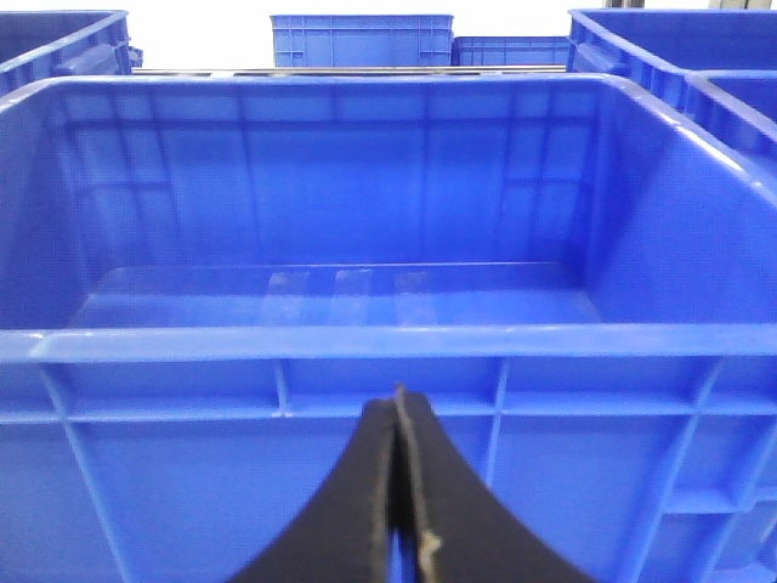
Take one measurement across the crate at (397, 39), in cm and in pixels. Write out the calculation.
True size ≈ 34.4 cm
Edges: (274, 41), (452, 41)
Size in pixels = 452 − 274 = 178 px
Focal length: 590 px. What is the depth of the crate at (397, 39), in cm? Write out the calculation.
Distance from the camera = focal length × true size ÷ size in pixels = 590 × 34.4 ÷ 178 = 114.0 cm
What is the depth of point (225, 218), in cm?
46.6
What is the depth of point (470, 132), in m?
0.43
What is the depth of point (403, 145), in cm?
43.6
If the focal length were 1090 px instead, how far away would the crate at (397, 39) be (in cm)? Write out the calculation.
Distance from the camera = focal length × true size ÷ size in pixels = 1090 × 34.4 ÷ 178 = 210.7 cm
